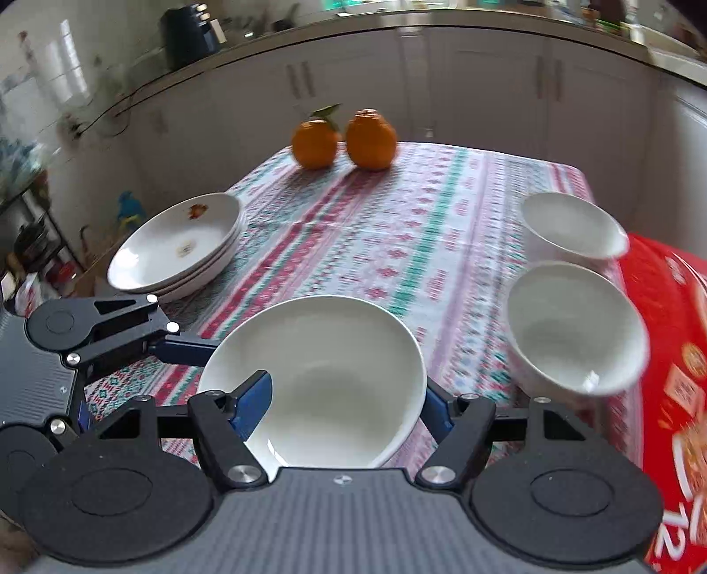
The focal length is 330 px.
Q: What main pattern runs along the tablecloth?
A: Stripes
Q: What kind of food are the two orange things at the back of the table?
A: Fruit
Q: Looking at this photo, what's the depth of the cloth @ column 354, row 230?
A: 14.2 inches
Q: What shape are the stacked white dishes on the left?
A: The stacked white dishes are round.
